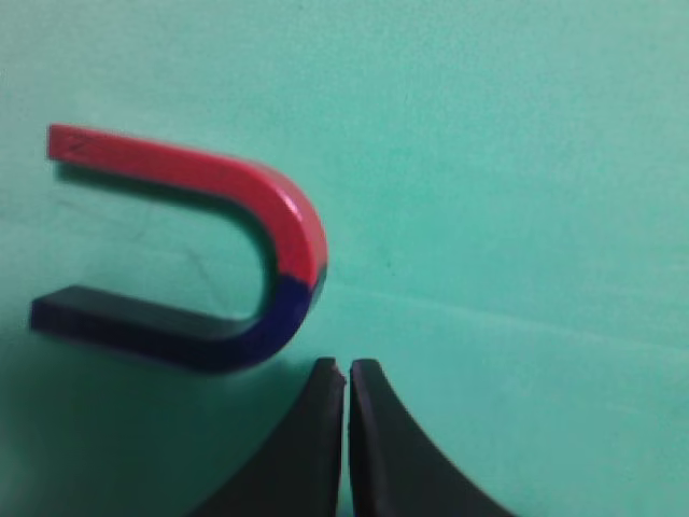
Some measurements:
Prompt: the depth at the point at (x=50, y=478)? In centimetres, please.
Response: 19.3 cm

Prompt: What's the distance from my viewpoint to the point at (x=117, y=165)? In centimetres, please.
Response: 15.9 cm

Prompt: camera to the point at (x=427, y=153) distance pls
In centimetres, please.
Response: 15.8 cm

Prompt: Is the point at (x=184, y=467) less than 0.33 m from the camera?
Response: yes

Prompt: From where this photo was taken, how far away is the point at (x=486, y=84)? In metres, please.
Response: 0.153 m

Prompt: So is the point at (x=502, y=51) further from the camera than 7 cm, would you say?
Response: yes

